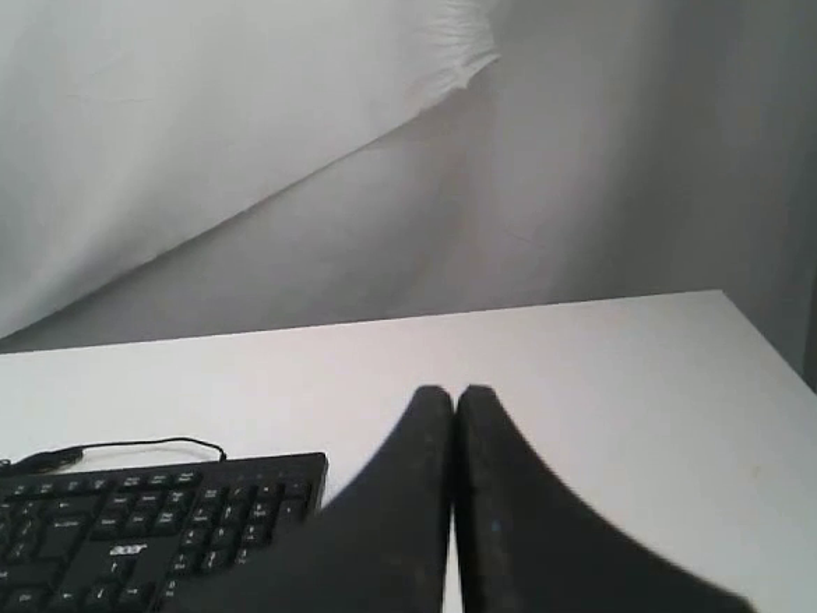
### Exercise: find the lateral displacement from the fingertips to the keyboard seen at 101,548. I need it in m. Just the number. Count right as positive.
-0.217

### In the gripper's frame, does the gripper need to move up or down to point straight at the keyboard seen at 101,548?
down

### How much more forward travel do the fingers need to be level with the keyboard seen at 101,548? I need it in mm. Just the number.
255

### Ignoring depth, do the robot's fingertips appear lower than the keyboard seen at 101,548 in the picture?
no

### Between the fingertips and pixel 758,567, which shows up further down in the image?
pixel 758,567

